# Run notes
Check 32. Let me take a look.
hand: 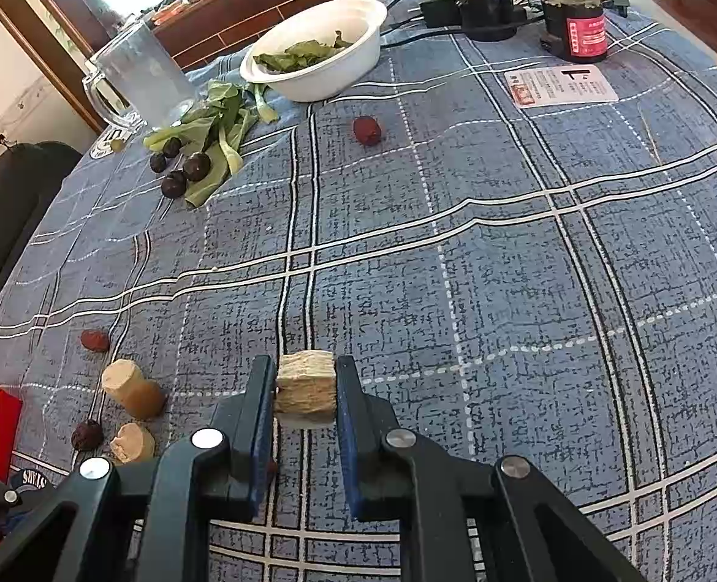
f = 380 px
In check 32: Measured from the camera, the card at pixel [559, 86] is 0.223 meters away.
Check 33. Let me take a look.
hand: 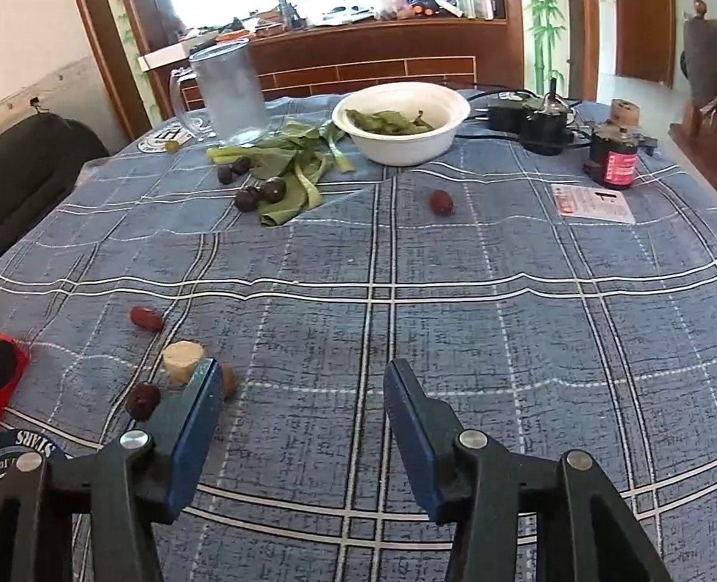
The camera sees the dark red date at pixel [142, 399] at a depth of 0.196 meters.
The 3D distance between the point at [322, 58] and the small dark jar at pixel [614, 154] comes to 0.885 meters.
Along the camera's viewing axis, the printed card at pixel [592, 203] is 0.305 meters out.
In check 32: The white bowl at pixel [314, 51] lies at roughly 0.295 meters from the camera.
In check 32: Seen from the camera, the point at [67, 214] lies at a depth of 0.407 meters.
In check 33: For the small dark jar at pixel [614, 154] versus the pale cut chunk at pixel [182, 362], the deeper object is the small dark jar.
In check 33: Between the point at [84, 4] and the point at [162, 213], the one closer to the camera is the point at [162, 213].
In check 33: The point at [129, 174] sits 0.468 meters from the camera.
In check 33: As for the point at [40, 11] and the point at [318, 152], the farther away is the point at [40, 11].
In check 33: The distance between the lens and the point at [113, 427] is 0.191 meters.
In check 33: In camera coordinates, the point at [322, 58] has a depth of 0.920 meters.
